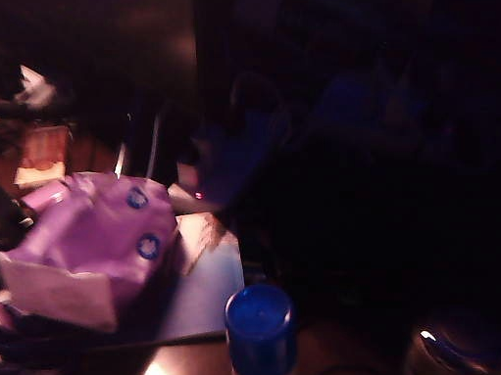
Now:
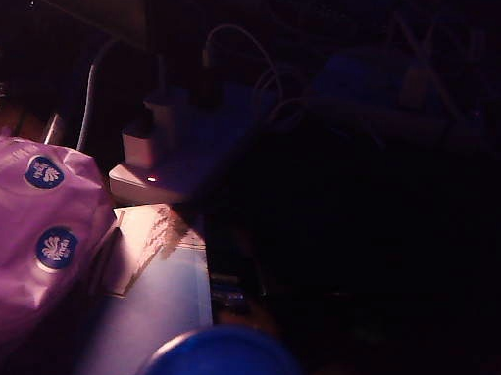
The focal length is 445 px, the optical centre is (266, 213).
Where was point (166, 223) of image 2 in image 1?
[210, 226]
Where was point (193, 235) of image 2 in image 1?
[229, 234]
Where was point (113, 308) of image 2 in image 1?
[181, 285]
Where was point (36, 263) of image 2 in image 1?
[138, 256]
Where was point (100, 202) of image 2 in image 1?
[170, 215]
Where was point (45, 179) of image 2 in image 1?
[137, 202]
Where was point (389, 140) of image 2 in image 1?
[378, 154]
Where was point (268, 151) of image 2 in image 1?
[282, 166]
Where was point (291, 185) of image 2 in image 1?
[300, 194]
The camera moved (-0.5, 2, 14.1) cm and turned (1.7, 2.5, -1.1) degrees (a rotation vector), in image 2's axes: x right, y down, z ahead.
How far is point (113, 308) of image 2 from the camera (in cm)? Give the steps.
Match in image 1: (181, 285)
Lens distortion: small
With the camera's turn undone = (181, 285) rotated by (-1.7, -2.5, 1.1) degrees = (159, 298)
Shift in x = 159 - 113 = 46 px
Pixels from centre = 159 - 266 = -107 px
Depth = (focal length * move right - pixels from centre * move ahead) / shift = (445 * (-0.5) - (-107) * 14.1) / 46 = (-222.5 - (-1508.7)) / 46 = 1286.2 / 46 = 28.0 cm
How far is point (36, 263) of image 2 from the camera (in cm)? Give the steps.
Match in image 1: (138, 256)
Lens distortion: small
With the camera's turn undone = (138, 256) rotated by (-1.7, -2.5, 1.1) degrees = (115, 267)
Shift in x = 115 - 36 = 79 px
Pixels from centre = 115 - 266 = -151 px
Depth = (focal length * move right - pixels from centre * move ahead) / shift = (445 * (-0.5) - (-151) * 14.1) / 79 = (-222.5 - (-2129.1)) / 79 = 1906.6 / 79 = 24.1 cm
